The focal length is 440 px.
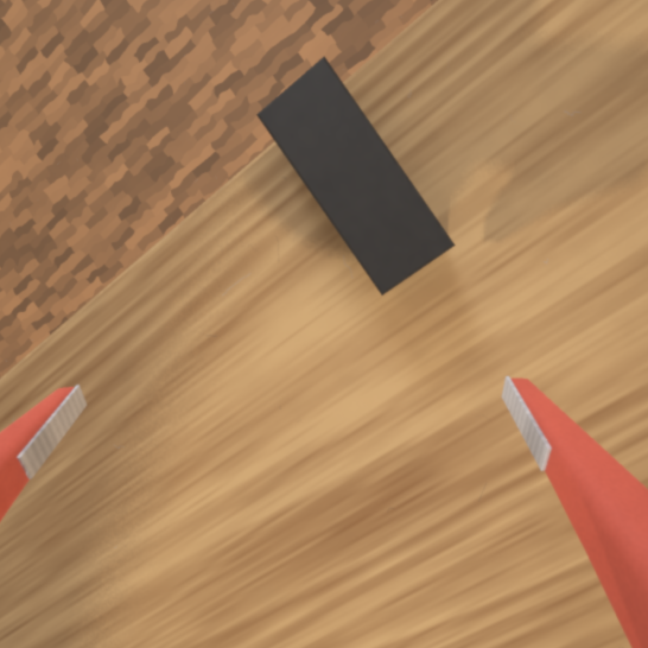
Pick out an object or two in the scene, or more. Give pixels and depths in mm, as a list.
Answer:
- block [354,177]: 136 mm

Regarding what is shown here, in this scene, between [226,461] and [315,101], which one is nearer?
[315,101]

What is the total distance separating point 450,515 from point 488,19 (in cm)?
18.3

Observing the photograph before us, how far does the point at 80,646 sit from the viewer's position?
0.219 metres

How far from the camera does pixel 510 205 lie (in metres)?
0.156

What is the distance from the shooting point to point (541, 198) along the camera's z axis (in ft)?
0.504

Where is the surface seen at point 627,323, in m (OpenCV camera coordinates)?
(0.107, 0.000, 0.154)

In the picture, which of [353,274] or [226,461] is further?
[226,461]

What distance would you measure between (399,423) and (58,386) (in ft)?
0.506

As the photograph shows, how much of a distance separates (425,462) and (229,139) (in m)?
0.799

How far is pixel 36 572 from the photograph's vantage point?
21.8 centimetres

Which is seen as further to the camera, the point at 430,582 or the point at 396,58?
the point at 430,582

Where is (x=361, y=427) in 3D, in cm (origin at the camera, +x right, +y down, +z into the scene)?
(1.5, 4.2, 17.7)

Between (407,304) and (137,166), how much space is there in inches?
34.03

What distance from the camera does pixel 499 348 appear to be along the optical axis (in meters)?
0.163

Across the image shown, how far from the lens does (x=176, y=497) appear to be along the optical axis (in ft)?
0.647

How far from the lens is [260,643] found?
19.9 centimetres

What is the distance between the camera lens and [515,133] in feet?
0.500
